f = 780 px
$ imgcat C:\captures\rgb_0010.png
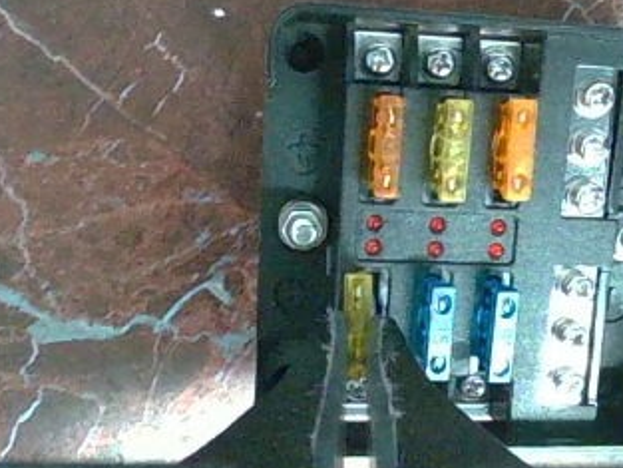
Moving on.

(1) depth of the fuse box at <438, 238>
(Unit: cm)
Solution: The fuse box at <438, 238> is at a depth of 15.2 cm.
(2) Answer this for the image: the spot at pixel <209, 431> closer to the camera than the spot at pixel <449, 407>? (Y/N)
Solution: N
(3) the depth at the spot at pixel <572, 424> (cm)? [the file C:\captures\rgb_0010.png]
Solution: The range from the camera to the spot at pixel <572, 424> is 16.2 cm.
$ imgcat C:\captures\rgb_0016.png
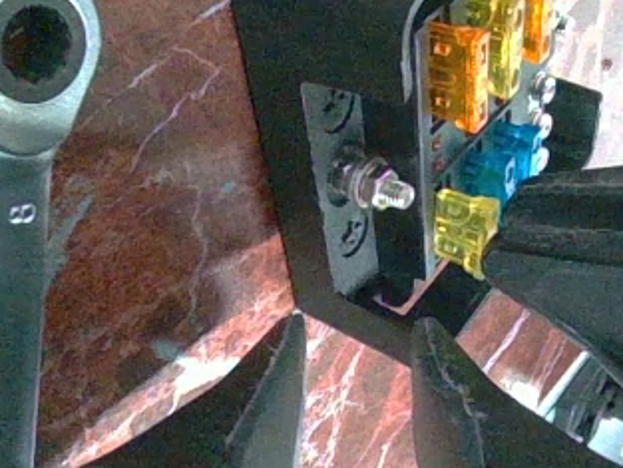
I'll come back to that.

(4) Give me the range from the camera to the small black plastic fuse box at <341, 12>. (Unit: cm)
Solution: The small black plastic fuse box at <341, 12> lies at roughly 10.9 cm from the camera.
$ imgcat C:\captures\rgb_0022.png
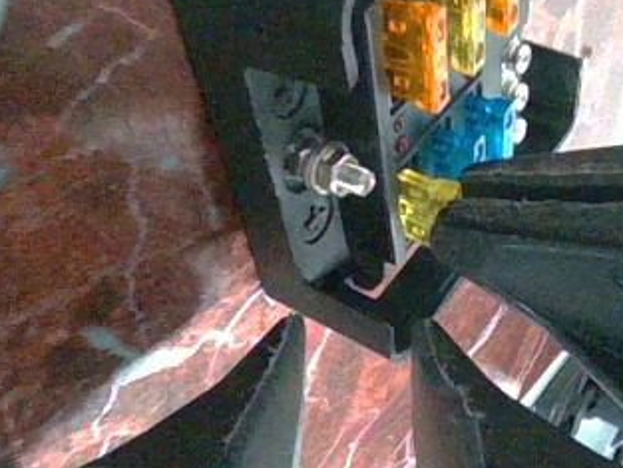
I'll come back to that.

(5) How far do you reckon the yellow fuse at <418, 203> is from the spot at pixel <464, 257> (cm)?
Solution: Between the yellow fuse at <418, 203> and the spot at pixel <464, 257>, the distance is 1.4 cm.
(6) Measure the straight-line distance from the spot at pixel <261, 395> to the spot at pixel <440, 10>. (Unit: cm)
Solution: The estimated distance from the spot at pixel <440, 10> to the spot at pixel <261, 395> is 6.4 cm.
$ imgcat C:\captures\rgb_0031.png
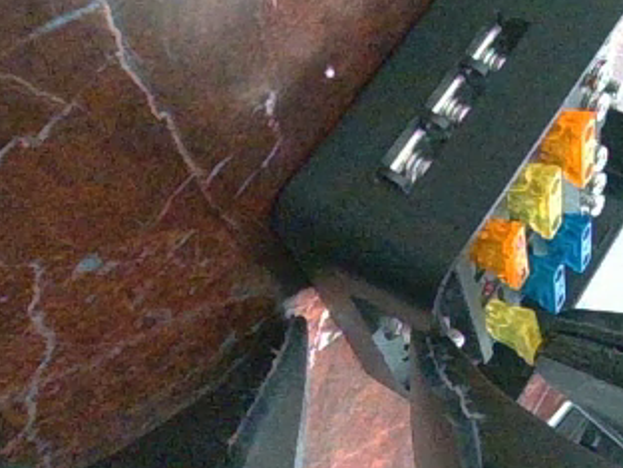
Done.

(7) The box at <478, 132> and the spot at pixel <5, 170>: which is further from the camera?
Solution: Measured from the camera, the farther of the box at <478, 132> and the spot at pixel <5, 170> is the box at <478, 132>.
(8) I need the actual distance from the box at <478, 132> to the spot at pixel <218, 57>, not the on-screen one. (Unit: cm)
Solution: The Euclidean distance from the box at <478, 132> to the spot at pixel <218, 57> measures 4.4 cm.
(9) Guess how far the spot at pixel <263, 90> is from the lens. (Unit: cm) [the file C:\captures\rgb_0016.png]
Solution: The spot at pixel <263, 90> has a depth from the camera of 13.1 cm.
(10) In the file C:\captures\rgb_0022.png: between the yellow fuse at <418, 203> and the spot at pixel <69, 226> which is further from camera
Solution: Checking the yellow fuse at <418, 203> against the spot at pixel <69, 226>, the farther from the camera turns out to be the yellow fuse at <418, 203>.
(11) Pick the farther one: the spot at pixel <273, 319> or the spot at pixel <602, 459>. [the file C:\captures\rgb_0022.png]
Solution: In terms of distance to the camera, between the spot at pixel <273, 319> and the spot at pixel <602, 459> the larger belongs to the spot at pixel <273, 319>.
